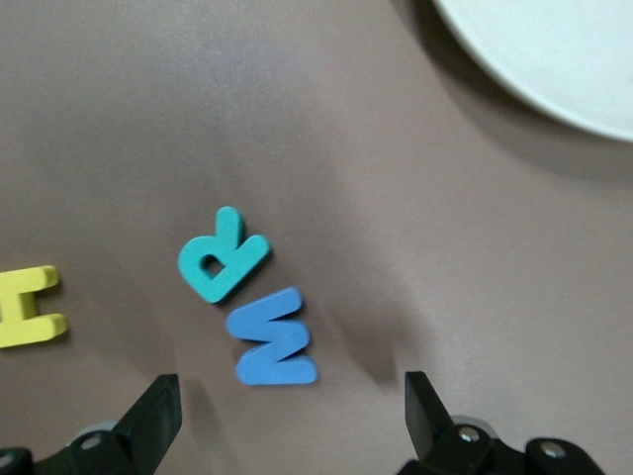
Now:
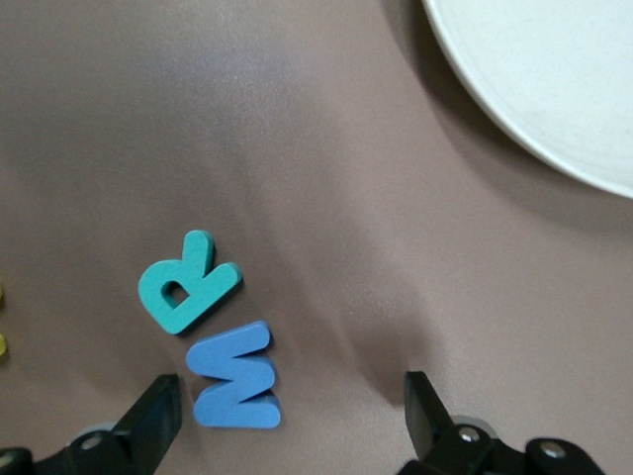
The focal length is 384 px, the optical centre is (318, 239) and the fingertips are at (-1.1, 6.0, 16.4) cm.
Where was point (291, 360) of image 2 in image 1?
[322, 321]
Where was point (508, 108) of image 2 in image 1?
[511, 68]
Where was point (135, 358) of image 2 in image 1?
[179, 328]
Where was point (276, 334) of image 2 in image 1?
[307, 298]
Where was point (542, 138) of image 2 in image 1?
[546, 93]
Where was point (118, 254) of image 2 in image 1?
[157, 235]
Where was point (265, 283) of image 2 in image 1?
[293, 251]
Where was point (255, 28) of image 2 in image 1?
[265, 15]
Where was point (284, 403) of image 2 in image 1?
[318, 360]
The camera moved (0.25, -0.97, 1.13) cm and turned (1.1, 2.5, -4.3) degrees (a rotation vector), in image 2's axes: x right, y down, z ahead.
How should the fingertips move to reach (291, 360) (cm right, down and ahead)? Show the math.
In image 1: (322, 321)
Lens distortion: small
With the camera's turn undone = (322, 321) rotated by (-1.1, -2.5, 4.3) degrees = (299, 328)
Shift in y = 328 - 360 = -32 px
Pixels from centre = 328 - 239 = 89 px
Depth = (focal length * move down - pixels from centre * move ahead) / shift = (384 * (-0.97) - 89 * 1.13) / (-32) = (-372.48 - 100.57) / (-32) = -473.05 / (-32) = 14.8 cm
Right of the camera = (x - centre x) * depth / focal length = (291 - 318) * 14.8 / 384 = -1.0 cm
Down from the camera = (y - centre y) * depth / focal length = (360 - 239) * 14.8 / 384 = 4.7 cm
From the fingertips = (right, down, depth) - fingertips = (-1.0, 4.7, 14.8) - (-1.1, 6.0, 16.4) = (0.1, -1.3, -1.6) cm
Would the fingertips close on that exact spot? maybe
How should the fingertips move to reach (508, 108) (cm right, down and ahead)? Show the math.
In image 1: (511, 68)
Lens distortion: small
With the camera's turn undone = (511, 68) rotated by (-1.1, -2.5, 4.3) degrees = (501, 94)
Shift in y = 94 - 108 = -14 px
Pixels from centre = 94 - 239 = -145 px
Depth = (focal length * move down - pixels from centre * move ahead) / shift = (384 * (-0.97) - (-145) * 1.13) / (-14) = (-372.48 - (-163.85)) / (-14) = -208.63 / (-14) = 14.9 cm
Right of the camera = (x - centre x) * depth / focal length = (508 - 318) * 14.9 / 384 = 7.4 cm
Down from the camera = (y - centre y) * depth / focal length = (108 - 239) * 14.9 / 384 = -5.1 cm
From the fingertips = (right, down, depth) - fingertips = (7.4, -5.1, 14.9) - (-1.1, 6.0, 16.4) = (8.5, -11.1, -1.5) cm
Would the fingertips close on that exact spot? no
